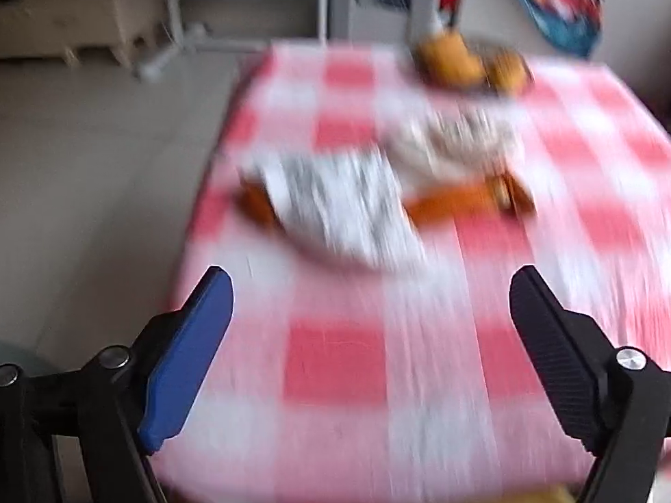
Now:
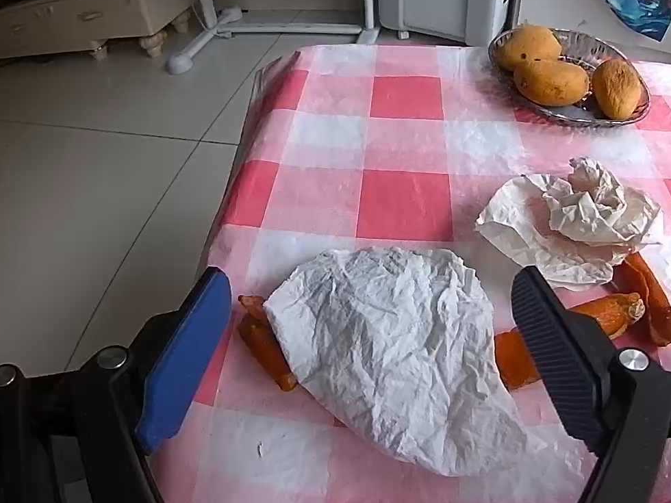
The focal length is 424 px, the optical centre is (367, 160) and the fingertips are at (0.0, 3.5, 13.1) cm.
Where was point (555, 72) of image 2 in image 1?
[456, 60]
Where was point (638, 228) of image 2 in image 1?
[504, 151]
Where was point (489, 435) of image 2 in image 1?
[396, 244]
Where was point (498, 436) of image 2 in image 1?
[404, 245]
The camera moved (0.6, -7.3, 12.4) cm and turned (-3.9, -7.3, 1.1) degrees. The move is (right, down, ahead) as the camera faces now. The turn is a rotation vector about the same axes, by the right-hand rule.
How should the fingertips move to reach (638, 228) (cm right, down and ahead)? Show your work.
Same point in image 1: (504, 151)
Lens distortion: too large to triangulate
Estimated depth: about 19.8 cm
Right of the camera: about 15.0 cm
Down from the camera: about 3.8 cm
From the fingertips = (right, down, depth) - fingertips = (15.0, 3.8, 19.8) - (0.0, 3.5, 13.1) = (15.0, 0.3, 6.7) cm
Between the fingers? no
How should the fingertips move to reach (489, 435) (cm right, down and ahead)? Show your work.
Same point in image 1: (396, 244)
Lens distortion: too large to triangulate
Estimated depth: about 13.4 cm
Right of the camera: about 4.7 cm
Down from the camera: about 10.7 cm
From the fingertips = (right, down, depth) - fingertips = (4.7, 10.7, 13.4) - (0.0, 3.5, 13.1) = (4.7, 7.2, 0.3) cm
Between the fingers? no
